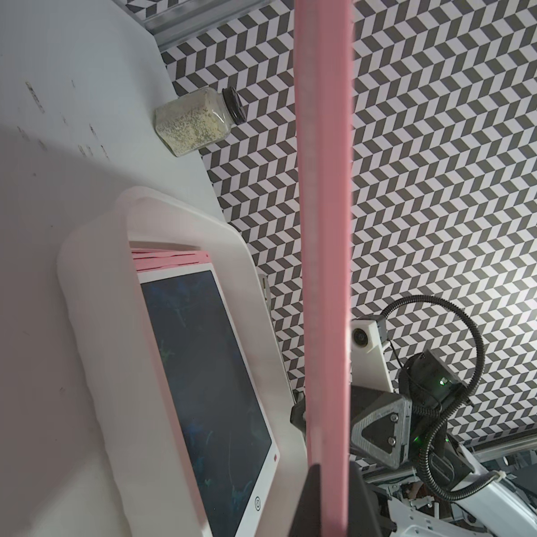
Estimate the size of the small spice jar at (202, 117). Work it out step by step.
True size ~ 12.2 cm
Opposite edges: (159, 135), (240, 102)
Size in pixels = sqrt((240 - 159)**2 + (135 - 102)**2) = 87 px
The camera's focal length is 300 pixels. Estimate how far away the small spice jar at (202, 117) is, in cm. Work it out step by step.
Depth = focal length * true size / size in pixels = 300 * 12.2 / 87 = 42.1 cm
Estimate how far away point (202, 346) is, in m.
0.293
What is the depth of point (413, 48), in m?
0.533
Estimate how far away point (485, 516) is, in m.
0.381
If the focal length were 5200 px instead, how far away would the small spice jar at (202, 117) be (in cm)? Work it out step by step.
Depth = focal length * true size / size in pixels = 5200 * 12.2 / 87 = 729.2 cm
